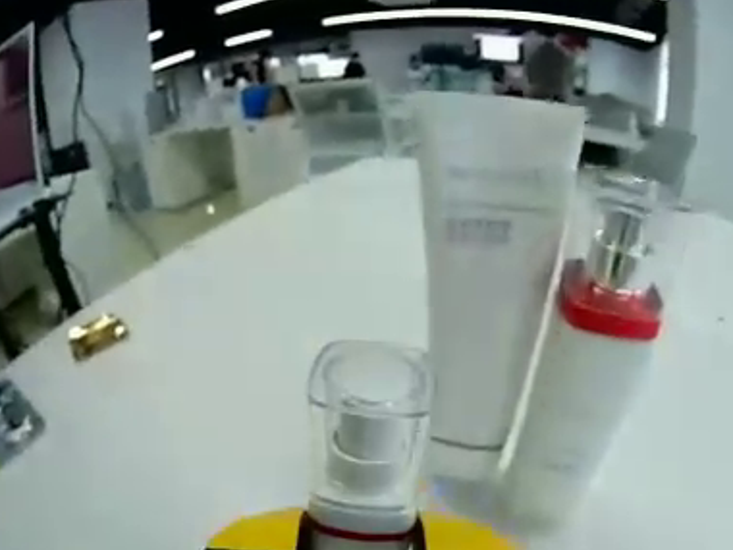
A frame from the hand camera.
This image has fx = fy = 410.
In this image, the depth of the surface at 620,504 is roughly 0.168 m.
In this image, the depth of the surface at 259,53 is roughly 4.241 m.
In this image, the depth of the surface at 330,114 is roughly 1.783 m.
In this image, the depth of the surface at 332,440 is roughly 0.085 m.
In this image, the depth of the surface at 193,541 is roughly 0.164 m.
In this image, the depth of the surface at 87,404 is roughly 0.256 m.
